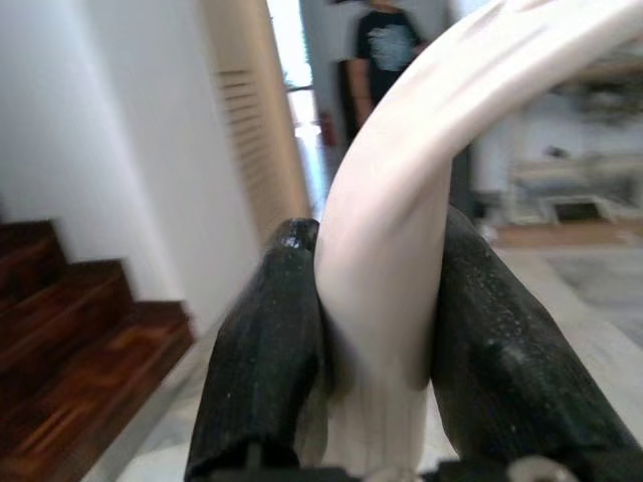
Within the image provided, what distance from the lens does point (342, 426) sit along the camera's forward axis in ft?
0.258

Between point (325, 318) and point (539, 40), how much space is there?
6.3 cm

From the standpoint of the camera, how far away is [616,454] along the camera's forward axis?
69 mm

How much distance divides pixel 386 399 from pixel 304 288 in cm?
2.7

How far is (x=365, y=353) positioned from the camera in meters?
0.068

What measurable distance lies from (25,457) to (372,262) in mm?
1058

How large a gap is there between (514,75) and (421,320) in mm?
49

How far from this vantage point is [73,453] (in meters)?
0.817

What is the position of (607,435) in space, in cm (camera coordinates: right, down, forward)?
(4.8, 3.4, 6.9)

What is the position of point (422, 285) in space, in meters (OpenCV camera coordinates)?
(0.015, 0.008, 0.062)

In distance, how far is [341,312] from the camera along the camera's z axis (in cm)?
6.4

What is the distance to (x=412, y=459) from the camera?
0.289 feet

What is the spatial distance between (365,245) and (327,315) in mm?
17

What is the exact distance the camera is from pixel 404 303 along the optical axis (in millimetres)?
62

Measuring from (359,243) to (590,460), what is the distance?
5.5 cm

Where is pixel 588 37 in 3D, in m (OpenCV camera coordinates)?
(0.047, -0.035, 0.072)

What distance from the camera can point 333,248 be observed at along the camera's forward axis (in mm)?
61

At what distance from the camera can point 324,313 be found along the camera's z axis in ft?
0.224
